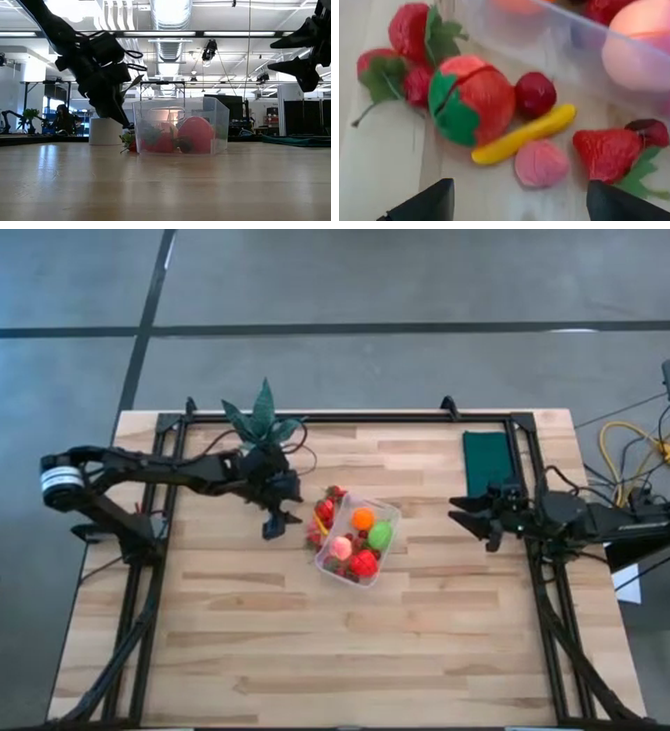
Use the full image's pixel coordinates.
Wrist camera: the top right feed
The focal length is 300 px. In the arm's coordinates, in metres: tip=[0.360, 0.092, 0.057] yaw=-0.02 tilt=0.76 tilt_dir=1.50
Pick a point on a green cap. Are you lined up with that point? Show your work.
Green cap: pixel (459, 119)
Spot straight below the gripper: (510, 215)
Offset right in the image ~ -0.026 m
Offset up in the image ~ 0.037 m
Image right, in the arm's axes = (cos(yaw), sin(yaw)) = (cos(-0.02), sin(-0.02)) = (1.000, -0.020)
Image up, in the arm's axes = (-sin(yaw), cos(yaw)) = (0.020, 1.000)
Move = offset right * image right + offset up * image up = -0.026 * (1.000, -0.020) + 0.037 * (0.020, 1.000) = (-0.025, 0.038) m
Target = tip + move = (0.360, 0.092) + (-0.025, 0.038) = (0.335, 0.130) m
Distance to move = sqrt((-0.025)**2 + 0.038**2) = 0.045 m
Lined up (within 0.02 m)? 0.045 >= 0.02, so no
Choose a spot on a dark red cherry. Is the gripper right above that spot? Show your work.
Dark red cherry: pixel (535, 94)
Spot straight below the gripper: (510, 215)
Offset right in the image ~ 0.014 m
Offset up in the image ~ 0.061 m
Image right, in the arm's axes = (cos(yaw), sin(yaw)) = (cos(-0.02), sin(-0.02)) = (1.000, -0.020)
Image up, in the arm's axes = (-sin(yaw), cos(yaw)) = (0.020, 1.000)
Move = offset right * image right + offset up * image up = 0.014 * (1.000, -0.020) + 0.061 * (0.020, 1.000) = (0.015, 0.061) m
Target = tip + move = (0.360, 0.092) + (0.015, 0.061) = (0.375, 0.153) m
Distance to move = sqrt(0.015**2 + 0.061**2) = 0.063 m
Lined up (within 0.02 m)? 0.063 >= 0.02, so no
